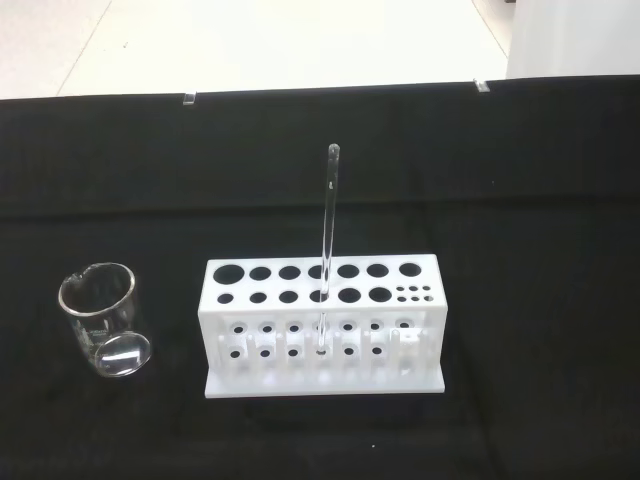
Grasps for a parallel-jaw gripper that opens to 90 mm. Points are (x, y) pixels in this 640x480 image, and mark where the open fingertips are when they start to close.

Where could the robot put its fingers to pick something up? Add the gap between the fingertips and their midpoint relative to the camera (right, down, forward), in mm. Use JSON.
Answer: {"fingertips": [[298, 184], [353, 164]], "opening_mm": 52, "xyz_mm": [3, -53, 490]}

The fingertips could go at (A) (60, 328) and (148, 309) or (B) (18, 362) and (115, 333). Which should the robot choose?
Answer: A

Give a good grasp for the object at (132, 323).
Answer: [[54, 325], [150, 290]]

